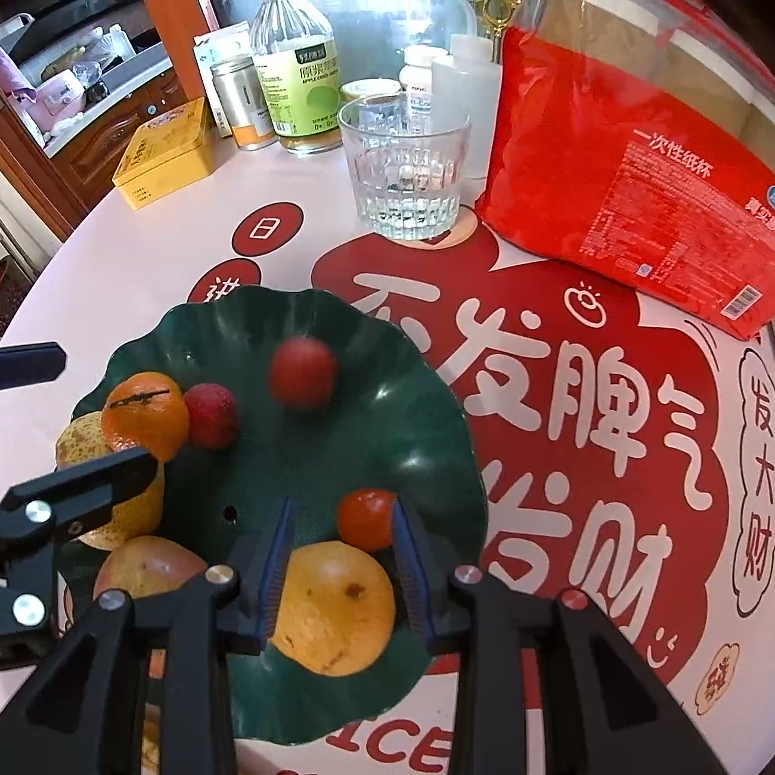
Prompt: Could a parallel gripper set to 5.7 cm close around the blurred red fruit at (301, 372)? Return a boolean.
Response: true

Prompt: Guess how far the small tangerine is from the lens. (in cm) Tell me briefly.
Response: The depth at the small tangerine is 14.6 cm.

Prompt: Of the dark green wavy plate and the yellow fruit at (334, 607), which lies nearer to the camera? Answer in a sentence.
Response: Between the dark green wavy plate and the yellow fruit at (334, 607), the one closer to the camera is the yellow fruit.

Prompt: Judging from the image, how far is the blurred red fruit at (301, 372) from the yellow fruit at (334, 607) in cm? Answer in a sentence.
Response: The real-world distance between the blurred red fruit at (301, 372) and the yellow fruit at (334, 607) is approximately 10.0 cm.

